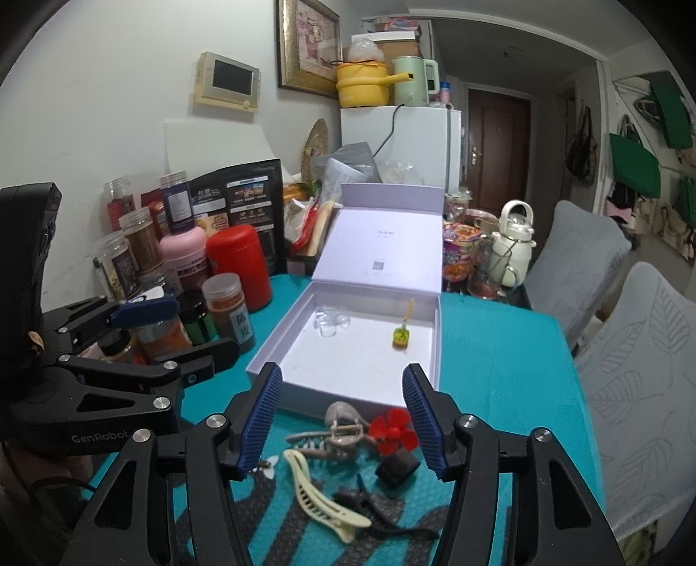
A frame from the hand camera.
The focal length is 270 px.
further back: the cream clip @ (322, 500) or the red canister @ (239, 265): red canister
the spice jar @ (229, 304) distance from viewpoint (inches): 13.9
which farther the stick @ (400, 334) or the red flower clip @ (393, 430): stick
